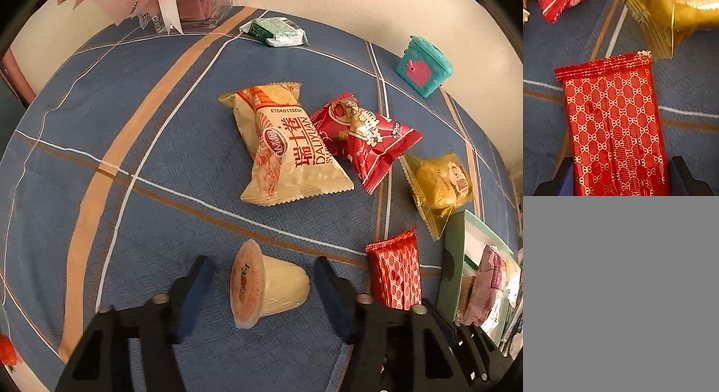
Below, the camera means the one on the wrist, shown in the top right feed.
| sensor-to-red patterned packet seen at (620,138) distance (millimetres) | 115 |
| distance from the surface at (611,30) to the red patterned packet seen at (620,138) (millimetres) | 79 |
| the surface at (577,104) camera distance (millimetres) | 122 |
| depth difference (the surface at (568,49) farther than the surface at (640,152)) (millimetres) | 38 |
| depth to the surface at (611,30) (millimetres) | 154 |
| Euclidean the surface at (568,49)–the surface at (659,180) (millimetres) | 104 |
